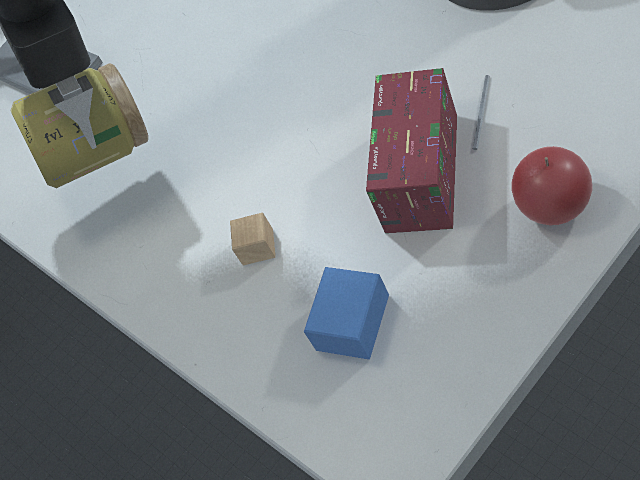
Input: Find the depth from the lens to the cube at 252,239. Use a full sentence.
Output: The cube at 252,239 has a depth from the camera of 99.8 cm.
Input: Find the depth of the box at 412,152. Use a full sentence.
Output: The box at 412,152 has a depth from the camera of 94.8 cm.
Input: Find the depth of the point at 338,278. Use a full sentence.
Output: The point at 338,278 has a depth from the camera of 94.2 cm.
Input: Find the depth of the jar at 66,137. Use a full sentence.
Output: The jar at 66,137 has a depth from the camera of 96.6 cm.
